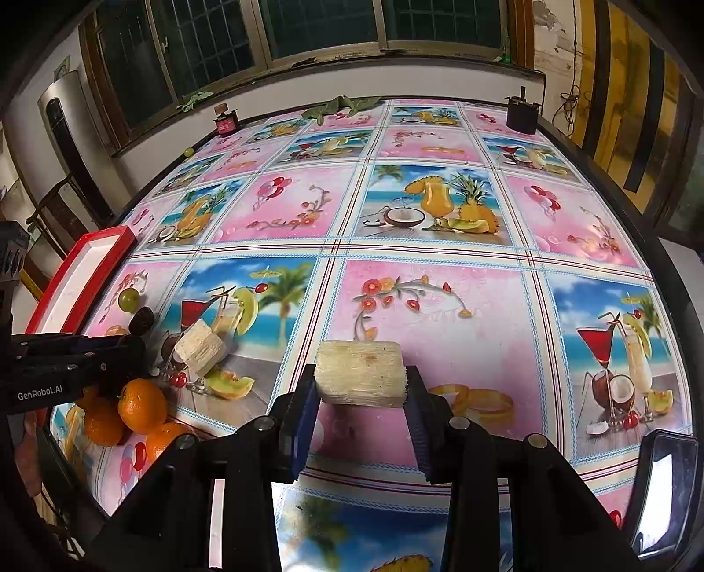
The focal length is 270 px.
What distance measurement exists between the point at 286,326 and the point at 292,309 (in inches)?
0.50

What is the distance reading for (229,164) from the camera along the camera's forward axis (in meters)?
0.374

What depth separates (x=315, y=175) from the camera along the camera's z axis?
281mm

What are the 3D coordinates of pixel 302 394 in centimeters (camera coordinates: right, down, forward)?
(-2.2, 3.4, 9.7)

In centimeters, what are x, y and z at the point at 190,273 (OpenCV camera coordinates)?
(-15.4, -2.6, 21.1)

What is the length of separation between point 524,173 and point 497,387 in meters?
0.263

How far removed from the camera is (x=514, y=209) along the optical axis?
209 millimetres

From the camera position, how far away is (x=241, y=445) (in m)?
0.067

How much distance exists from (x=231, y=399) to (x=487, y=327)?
15.6cm

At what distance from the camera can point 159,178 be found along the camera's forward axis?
453 millimetres

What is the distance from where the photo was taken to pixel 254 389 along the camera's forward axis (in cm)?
14.1

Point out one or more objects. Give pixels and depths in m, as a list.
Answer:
- black box [522, 115]: 0.320 m
- oranges [142, 406]: 0.111 m

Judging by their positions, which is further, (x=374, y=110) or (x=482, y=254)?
(x=374, y=110)

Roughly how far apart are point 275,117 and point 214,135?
0.685ft

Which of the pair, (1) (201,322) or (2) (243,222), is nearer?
(1) (201,322)

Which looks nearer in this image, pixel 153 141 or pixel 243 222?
pixel 243 222

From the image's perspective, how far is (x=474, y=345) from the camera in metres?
0.141

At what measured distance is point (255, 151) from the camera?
15.35 inches
